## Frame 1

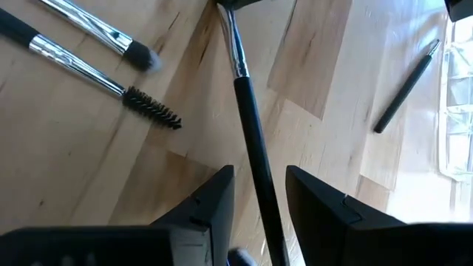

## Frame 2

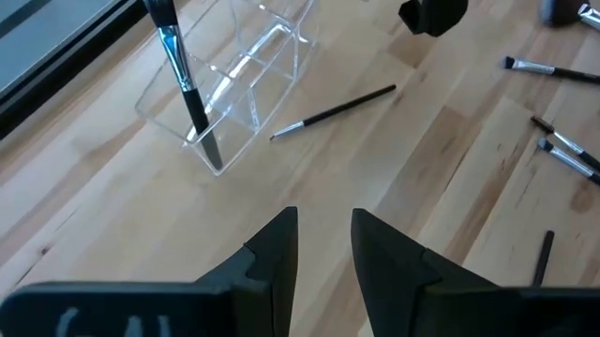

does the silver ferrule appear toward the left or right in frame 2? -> left
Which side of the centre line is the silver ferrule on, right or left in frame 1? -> left
